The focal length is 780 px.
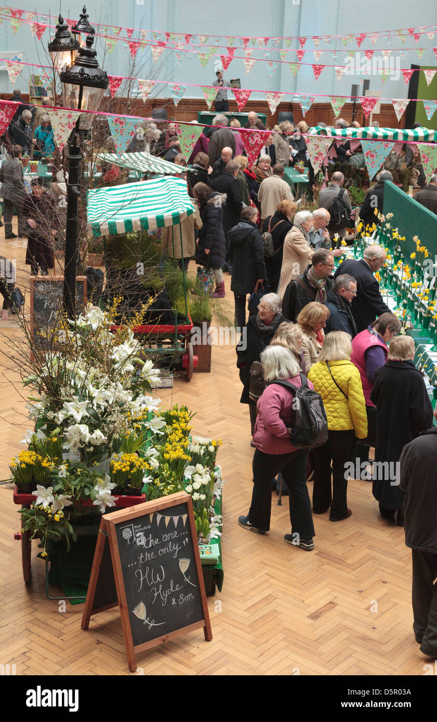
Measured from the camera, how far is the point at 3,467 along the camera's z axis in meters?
6.45

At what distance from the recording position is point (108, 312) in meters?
5.79

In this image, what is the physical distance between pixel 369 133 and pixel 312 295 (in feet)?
24.0

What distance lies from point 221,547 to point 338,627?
3.72 feet

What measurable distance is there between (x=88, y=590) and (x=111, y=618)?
1.14ft

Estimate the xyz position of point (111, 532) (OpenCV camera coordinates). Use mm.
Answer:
(-581, 932, 4223)

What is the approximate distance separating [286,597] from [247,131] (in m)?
7.08

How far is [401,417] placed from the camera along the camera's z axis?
5.64 metres

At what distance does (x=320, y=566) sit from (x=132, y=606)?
5.52ft

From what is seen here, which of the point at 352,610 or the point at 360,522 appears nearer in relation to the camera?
the point at 352,610

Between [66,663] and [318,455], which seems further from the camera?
[318,455]

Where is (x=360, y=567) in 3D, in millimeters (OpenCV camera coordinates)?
(1003, 1456, 5480)

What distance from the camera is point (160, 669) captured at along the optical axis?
170 inches

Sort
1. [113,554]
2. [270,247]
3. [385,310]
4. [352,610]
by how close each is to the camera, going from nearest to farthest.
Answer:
[113,554] < [352,610] < [385,310] < [270,247]

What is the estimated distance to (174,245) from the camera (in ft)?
32.0

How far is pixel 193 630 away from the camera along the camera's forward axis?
14.8 ft

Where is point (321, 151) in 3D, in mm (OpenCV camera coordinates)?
(1494, -3021, 11234)

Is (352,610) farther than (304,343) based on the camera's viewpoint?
No

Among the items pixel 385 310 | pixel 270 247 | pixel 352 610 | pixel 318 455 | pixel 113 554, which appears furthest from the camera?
pixel 270 247

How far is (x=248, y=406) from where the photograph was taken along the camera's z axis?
8.09 meters

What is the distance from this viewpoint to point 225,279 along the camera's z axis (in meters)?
12.2

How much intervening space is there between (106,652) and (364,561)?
2026mm

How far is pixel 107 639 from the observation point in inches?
180
